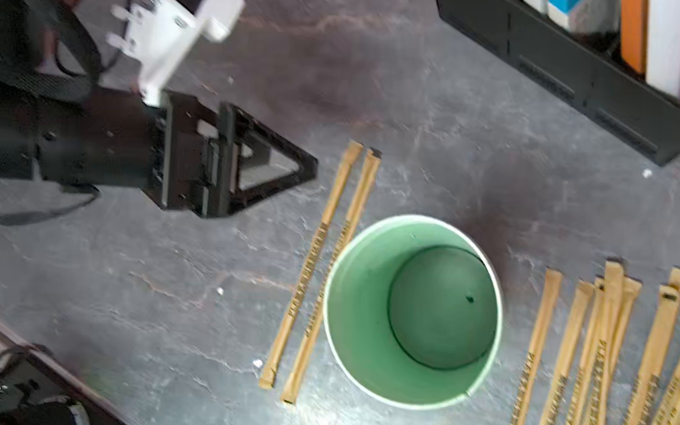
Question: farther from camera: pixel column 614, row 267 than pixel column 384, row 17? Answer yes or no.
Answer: no

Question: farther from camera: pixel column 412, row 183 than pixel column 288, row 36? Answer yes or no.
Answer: no

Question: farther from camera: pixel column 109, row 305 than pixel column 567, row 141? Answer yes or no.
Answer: yes

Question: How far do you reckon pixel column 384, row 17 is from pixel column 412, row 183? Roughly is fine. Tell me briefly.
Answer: The distance is about 7 inches.

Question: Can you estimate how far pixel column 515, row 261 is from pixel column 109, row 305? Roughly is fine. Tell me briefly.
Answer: Estimated: 17 inches.

